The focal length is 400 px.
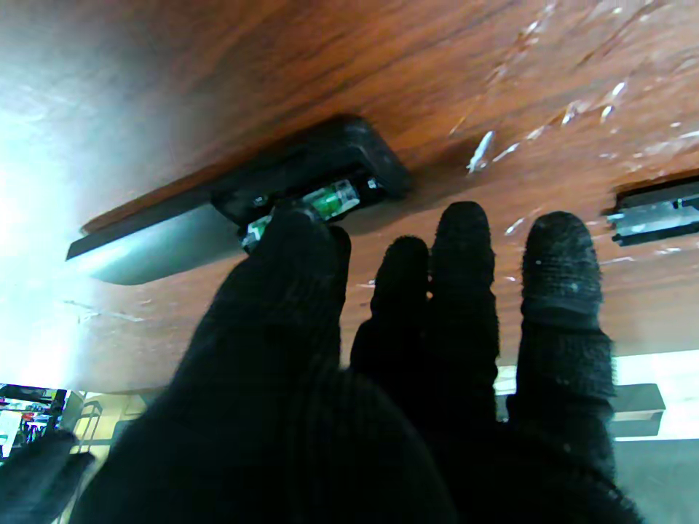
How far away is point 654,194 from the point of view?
146mm

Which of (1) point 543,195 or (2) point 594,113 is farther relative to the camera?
(1) point 543,195

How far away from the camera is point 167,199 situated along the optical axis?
147 mm

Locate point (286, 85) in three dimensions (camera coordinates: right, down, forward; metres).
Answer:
(-0.017, -0.047, 0.104)

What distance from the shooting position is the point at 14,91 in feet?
0.334

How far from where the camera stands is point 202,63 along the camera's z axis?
0.097m

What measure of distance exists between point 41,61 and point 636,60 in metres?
0.147

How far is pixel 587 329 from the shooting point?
0.107 m

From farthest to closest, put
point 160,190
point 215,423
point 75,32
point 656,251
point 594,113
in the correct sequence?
point 656,251, point 160,190, point 594,113, point 75,32, point 215,423

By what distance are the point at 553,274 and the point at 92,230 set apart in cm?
17.6

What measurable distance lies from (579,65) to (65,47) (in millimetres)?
126

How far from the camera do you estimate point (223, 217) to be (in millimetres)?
143

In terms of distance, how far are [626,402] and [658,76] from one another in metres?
0.428

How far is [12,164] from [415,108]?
5.26 inches

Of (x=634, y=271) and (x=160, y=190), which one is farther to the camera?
(x=634, y=271)

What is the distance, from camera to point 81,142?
0.120 meters

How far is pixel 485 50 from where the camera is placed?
0.096 metres

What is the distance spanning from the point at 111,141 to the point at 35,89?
2.3 cm

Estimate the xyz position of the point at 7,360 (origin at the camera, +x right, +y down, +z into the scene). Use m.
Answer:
(-0.348, 0.100, 0.388)

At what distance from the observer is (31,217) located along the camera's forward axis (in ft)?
0.514

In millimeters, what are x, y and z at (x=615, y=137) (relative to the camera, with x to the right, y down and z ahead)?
(82, -38, 124)

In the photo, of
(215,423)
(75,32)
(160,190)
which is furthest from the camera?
(160,190)
